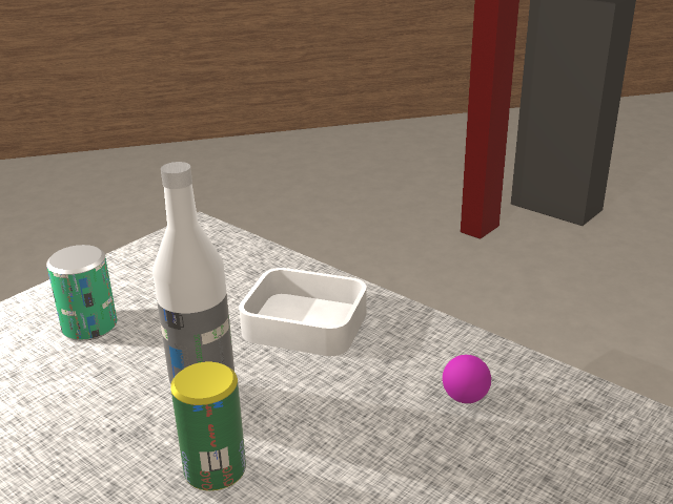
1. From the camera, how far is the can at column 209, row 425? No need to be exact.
78 cm
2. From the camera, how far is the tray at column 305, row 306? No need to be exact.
112 cm
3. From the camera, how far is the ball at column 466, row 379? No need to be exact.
91 cm
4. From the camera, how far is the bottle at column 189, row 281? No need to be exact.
83 cm
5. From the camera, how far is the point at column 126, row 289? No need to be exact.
118 cm
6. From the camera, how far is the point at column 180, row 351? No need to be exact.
87 cm
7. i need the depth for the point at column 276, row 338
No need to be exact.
104 cm
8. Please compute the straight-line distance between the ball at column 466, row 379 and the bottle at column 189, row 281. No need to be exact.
33 cm
